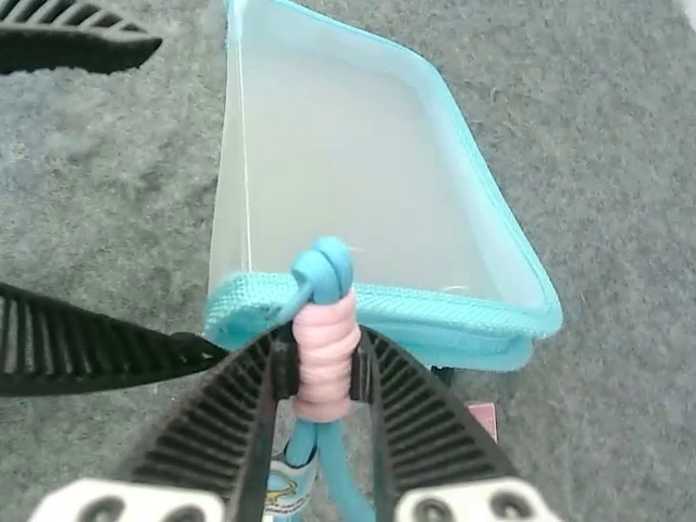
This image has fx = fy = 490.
farther target (the surface at (76,237), the surface at (412,439))	The surface at (76,237)
farther target (the surface at (157,343), the surface at (497,415))	The surface at (497,415)
farther target (the surface at (244,483), the surface at (181,371))	The surface at (181,371)
measured distance the surface at (412,439) to the surface at (244,483)	3 cm
the surface at (552,491) depth estimate	29 cm
